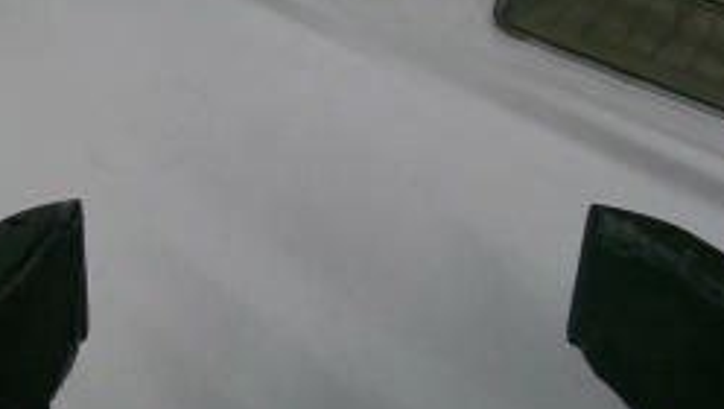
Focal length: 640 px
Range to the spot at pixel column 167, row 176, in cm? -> The depth is 17.2 centimetres.
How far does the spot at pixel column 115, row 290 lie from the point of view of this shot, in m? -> I'd estimate 0.150 metres.
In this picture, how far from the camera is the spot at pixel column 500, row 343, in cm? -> Depth: 14.6 centimetres.
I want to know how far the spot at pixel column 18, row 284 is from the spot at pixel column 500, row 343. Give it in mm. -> ~107 millimetres
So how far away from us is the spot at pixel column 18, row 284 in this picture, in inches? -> Roughly 2.6 inches from the viewpoint.
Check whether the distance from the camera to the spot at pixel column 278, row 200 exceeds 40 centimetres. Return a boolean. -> false
